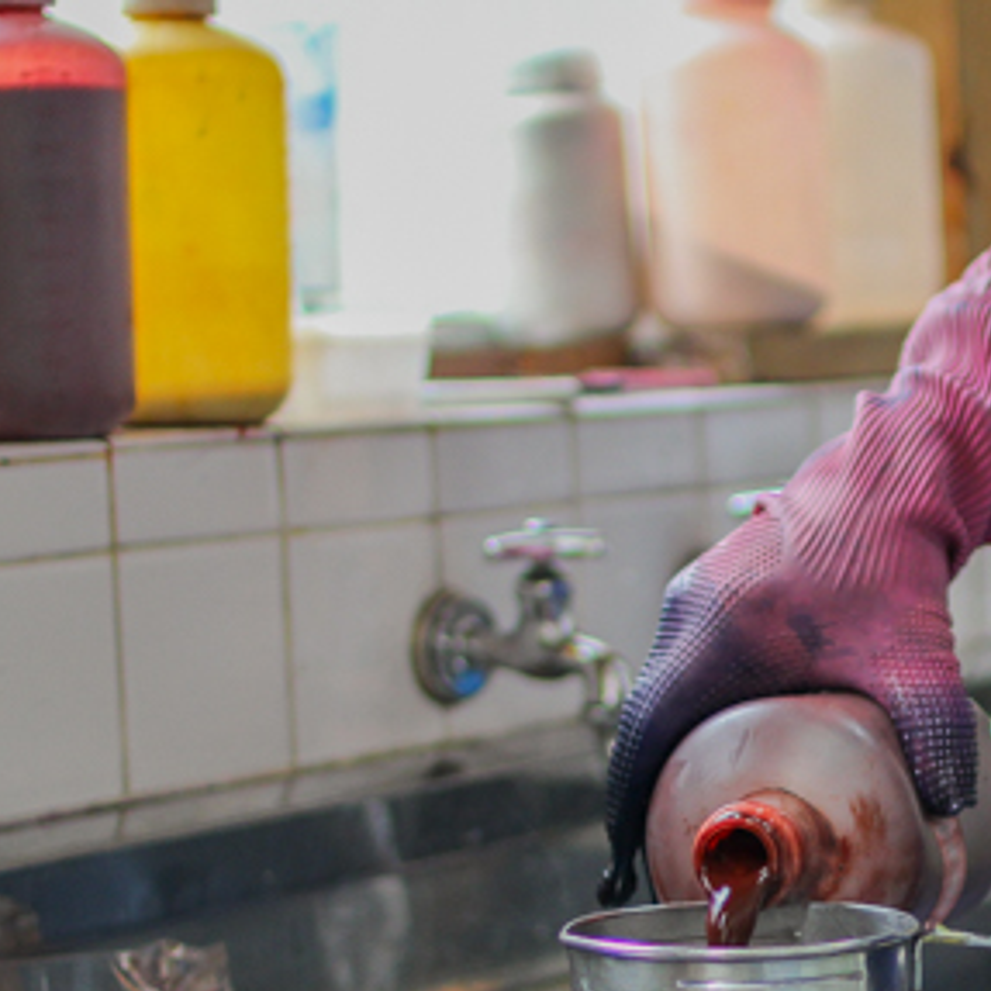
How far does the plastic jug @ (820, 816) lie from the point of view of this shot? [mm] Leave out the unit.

1379

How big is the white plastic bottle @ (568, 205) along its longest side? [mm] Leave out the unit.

155

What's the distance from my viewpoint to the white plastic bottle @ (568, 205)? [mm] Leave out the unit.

2103

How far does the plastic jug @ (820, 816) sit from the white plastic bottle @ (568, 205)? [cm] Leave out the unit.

80.7

